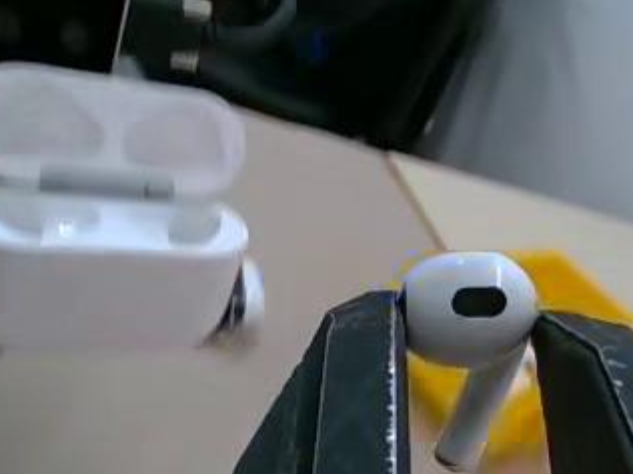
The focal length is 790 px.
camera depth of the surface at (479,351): 9.7 cm
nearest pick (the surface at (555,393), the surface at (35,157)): the surface at (555,393)
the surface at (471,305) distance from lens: 9.4 cm
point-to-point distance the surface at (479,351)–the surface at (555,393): 1.3 cm
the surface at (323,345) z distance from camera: 8.1 cm
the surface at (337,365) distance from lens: 7.4 cm
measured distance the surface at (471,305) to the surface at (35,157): 10.4 cm
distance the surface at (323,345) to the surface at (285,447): 1.7 cm
